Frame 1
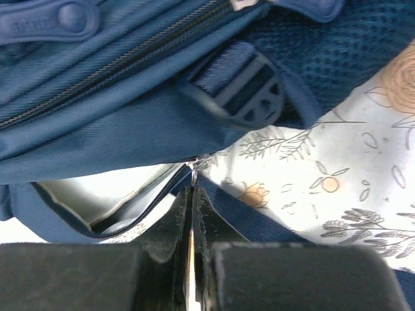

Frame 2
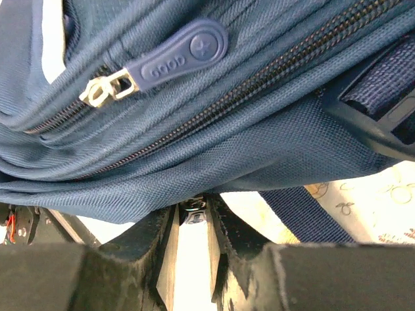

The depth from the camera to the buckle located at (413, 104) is 9 cm.
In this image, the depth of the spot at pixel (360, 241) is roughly 16 cm.
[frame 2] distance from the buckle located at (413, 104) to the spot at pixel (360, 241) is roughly 10 cm
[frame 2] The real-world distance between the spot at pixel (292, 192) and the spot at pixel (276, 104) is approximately 10 cm.
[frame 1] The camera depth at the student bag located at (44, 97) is 9 cm.
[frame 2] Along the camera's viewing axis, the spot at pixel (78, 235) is 36 cm out.
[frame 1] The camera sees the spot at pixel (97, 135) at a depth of 10 cm.
